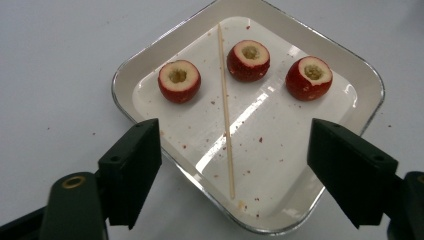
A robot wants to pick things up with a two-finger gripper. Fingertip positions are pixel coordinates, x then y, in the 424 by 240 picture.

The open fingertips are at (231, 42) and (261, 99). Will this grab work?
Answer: Yes

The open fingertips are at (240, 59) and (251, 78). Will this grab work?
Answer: No

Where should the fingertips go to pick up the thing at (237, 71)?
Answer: [[214, 96], [274, 44]]

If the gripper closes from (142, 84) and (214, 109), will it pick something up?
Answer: Yes

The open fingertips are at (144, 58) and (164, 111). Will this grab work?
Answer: No

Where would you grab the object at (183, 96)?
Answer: [[146, 95], [215, 83]]

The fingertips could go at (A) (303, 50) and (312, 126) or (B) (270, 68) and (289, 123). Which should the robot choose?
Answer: A

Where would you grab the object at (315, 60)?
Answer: [[296, 48], [314, 129]]

